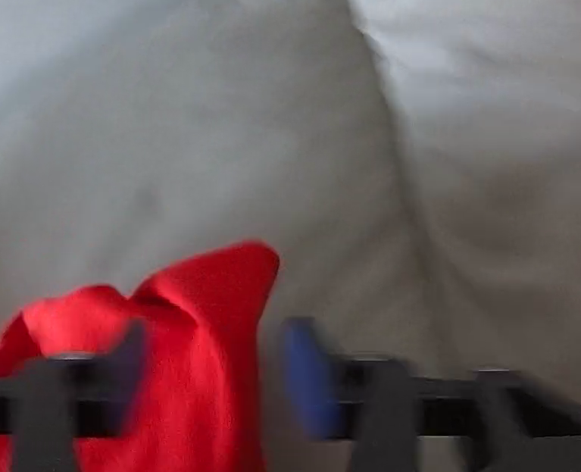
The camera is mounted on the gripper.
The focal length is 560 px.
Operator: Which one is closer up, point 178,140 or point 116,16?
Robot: Looking at point 178,140 and point 116,16, the camera sits closer to point 178,140.
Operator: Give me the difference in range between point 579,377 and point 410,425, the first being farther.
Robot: With point 410,425 set to zero depth, point 579,377 sits at 9.7 centimeters.
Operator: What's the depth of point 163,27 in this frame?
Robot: In this image, the depth of point 163,27 is roughly 47.4 centimeters.
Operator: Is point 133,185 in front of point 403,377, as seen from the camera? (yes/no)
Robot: No
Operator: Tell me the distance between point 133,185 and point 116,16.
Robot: Measured in 3D, the distance from point 133,185 to point 116,16 is 21.3 centimeters.
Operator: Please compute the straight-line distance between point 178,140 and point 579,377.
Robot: Measured point to point, point 178,140 and point 579,377 are 28.9 centimeters apart.
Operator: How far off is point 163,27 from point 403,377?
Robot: The direct distance between point 403,377 and point 163,27 works out to 45.4 centimeters.
